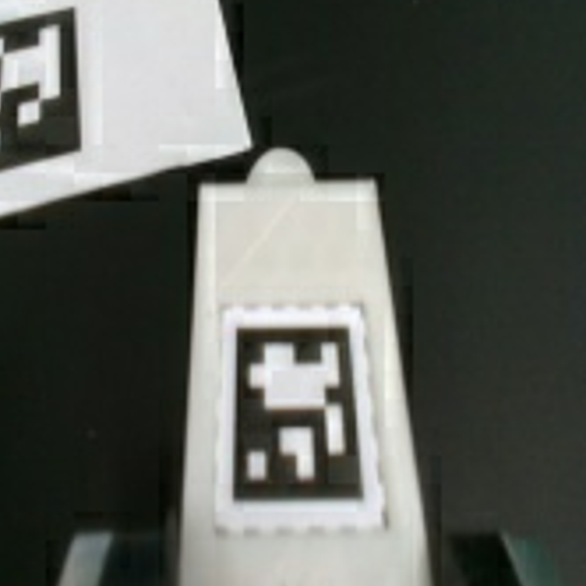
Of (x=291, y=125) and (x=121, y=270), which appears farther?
(x=291, y=125)

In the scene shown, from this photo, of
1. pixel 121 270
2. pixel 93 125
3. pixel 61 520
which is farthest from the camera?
pixel 93 125

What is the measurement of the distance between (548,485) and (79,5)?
0.556 ft

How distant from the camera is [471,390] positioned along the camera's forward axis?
0.134 m

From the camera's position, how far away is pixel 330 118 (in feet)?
0.571

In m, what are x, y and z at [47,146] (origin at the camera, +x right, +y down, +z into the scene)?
(-0.072, -0.024, 0.163)

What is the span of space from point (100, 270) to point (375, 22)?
10.8 cm

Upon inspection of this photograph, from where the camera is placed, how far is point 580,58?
19.4cm

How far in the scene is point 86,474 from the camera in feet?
0.395

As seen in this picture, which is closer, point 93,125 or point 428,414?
point 428,414

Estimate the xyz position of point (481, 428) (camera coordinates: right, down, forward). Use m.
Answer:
(0.043, 0.018, 0.130)

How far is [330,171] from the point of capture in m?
0.164

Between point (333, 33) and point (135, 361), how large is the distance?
0.100 meters

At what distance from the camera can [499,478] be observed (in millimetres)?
125

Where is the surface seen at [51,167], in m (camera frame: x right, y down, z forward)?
(-0.070, -0.020, 0.159)

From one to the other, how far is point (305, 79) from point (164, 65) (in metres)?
0.046

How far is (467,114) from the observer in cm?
17.8

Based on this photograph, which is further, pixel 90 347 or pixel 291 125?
pixel 291 125

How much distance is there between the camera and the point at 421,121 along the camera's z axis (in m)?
0.175

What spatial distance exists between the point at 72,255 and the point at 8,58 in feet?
0.202

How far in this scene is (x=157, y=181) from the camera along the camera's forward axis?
0.521 ft

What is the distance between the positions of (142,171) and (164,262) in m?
0.023

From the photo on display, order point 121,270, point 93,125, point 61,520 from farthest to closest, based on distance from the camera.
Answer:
point 93,125 → point 121,270 → point 61,520
